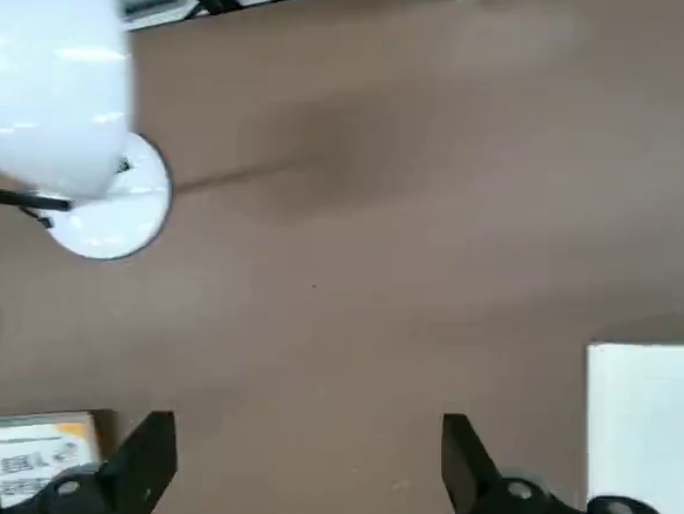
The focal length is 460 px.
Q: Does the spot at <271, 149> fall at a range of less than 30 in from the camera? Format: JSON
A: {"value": true}
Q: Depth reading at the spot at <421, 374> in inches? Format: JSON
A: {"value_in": 18.3}
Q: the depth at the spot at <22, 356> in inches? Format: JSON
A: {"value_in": 19.0}
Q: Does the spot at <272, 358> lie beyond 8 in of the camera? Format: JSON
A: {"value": true}
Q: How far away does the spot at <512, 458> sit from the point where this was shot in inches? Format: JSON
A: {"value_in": 18.0}
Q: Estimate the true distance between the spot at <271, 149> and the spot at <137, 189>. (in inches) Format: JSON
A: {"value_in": 5.7}
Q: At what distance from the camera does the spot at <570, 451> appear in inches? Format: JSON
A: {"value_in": 17.9}
